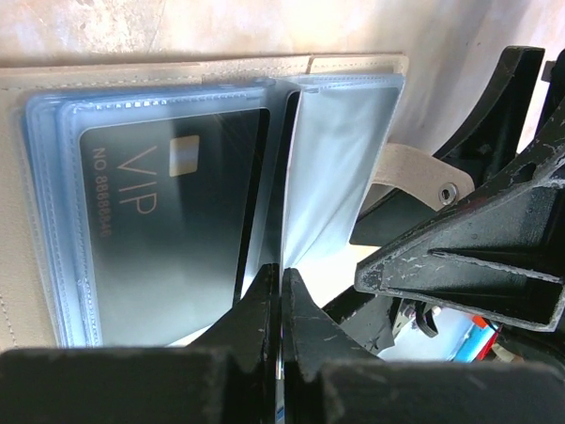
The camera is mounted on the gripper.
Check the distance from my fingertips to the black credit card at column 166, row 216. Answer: 4.7 cm
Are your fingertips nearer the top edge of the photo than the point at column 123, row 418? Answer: yes
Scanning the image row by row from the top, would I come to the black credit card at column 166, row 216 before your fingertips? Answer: yes
